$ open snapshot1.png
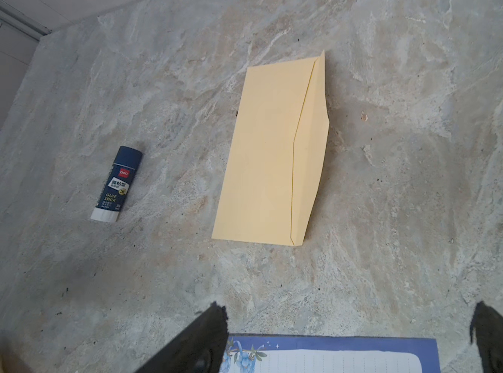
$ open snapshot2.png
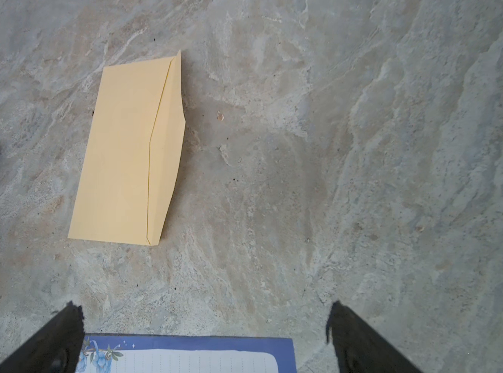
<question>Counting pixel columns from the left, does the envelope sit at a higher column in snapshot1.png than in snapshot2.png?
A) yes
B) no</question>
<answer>A)</answer>
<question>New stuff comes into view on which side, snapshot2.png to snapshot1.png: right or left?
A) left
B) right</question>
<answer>A)</answer>
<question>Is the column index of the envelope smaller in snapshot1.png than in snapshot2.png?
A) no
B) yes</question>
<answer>A)</answer>
